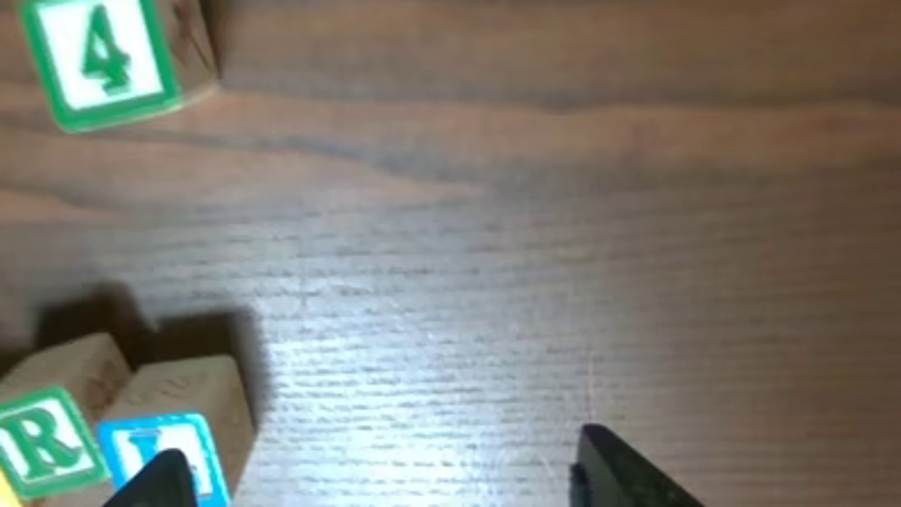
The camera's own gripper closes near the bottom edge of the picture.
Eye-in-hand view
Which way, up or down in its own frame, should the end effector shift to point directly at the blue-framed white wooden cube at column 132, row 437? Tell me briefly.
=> It's down.
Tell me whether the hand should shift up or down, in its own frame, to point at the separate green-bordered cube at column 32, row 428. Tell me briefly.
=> Shift down.
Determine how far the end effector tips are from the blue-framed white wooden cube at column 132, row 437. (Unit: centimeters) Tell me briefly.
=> Around 11.2 cm, I'd say.
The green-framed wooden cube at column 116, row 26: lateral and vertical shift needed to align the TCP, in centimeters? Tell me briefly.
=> You'd go 5.3 cm left and 4.6 cm up.
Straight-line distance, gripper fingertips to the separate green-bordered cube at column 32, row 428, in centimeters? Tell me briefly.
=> Roughly 13.0 cm.
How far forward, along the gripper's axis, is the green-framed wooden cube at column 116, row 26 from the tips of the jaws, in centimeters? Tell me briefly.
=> 8.7 cm.
